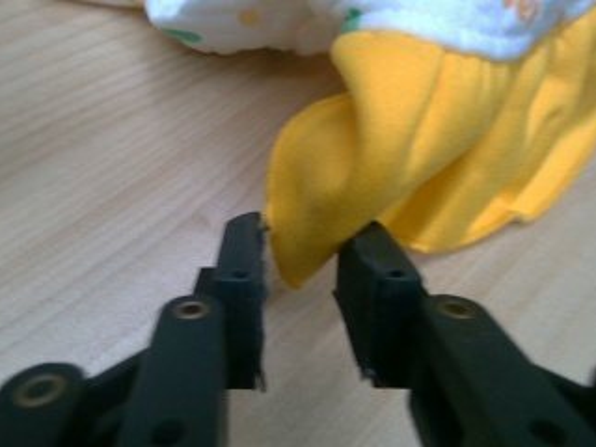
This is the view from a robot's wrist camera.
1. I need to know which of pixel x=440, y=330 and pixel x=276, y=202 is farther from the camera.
pixel x=276, y=202
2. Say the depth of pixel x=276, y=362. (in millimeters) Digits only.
122
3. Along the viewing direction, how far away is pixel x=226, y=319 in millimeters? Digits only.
74
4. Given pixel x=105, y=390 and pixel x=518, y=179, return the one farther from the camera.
pixel x=518, y=179
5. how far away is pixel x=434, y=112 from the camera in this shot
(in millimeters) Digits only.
86
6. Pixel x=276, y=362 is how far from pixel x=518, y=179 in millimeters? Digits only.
112
